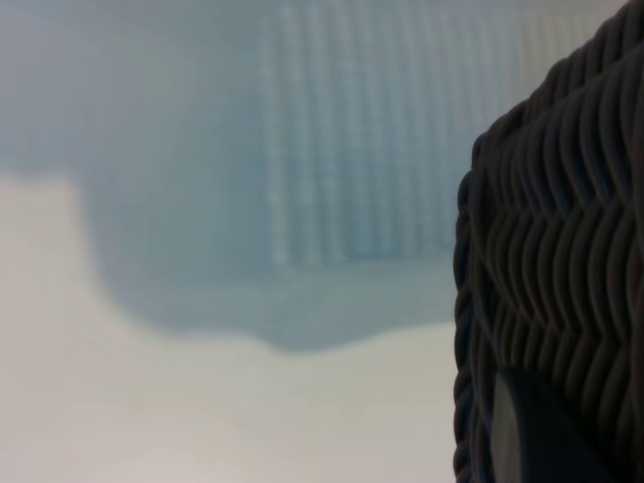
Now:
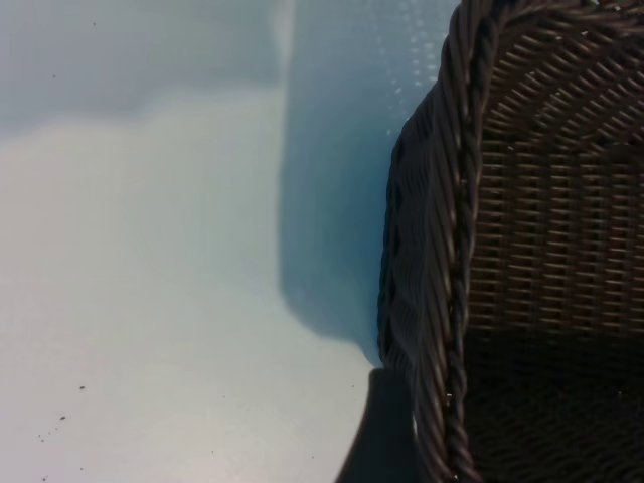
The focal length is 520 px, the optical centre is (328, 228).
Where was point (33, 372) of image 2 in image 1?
out of view
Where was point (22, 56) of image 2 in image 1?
out of view
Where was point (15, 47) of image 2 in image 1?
out of view
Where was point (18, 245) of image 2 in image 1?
out of view
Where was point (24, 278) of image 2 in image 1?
out of view
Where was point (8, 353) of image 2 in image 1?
out of view
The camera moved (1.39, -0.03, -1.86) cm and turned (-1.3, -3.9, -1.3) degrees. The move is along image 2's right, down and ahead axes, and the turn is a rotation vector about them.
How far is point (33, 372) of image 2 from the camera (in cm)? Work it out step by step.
Same point in image 1: out of view, so can't triangulate
Depth ≈ 22.3 cm
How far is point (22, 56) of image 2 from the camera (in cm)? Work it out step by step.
Same point in image 1: out of view, so can't triangulate
Depth ≈ 22.2 cm
